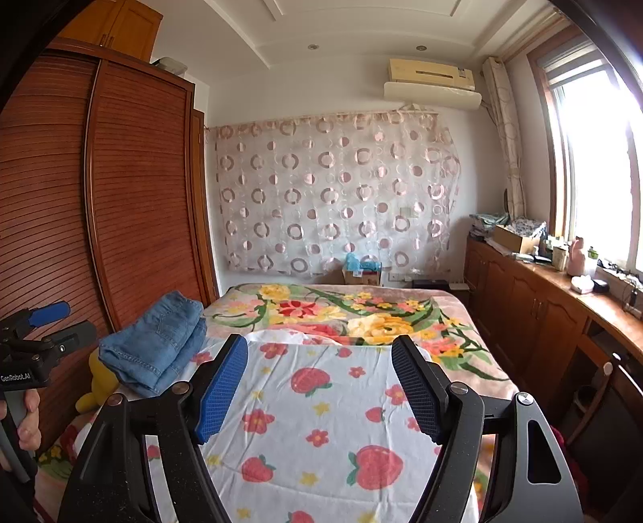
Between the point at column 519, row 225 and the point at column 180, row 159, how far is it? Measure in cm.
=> 223.7 cm
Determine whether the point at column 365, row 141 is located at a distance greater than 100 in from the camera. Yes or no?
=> No
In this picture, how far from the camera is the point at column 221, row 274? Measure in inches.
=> 90.8 in
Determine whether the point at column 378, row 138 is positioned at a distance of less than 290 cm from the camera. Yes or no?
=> Yes
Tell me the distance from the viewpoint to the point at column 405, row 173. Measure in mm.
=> 1835 mm
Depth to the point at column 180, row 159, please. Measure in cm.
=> 103.1 cm
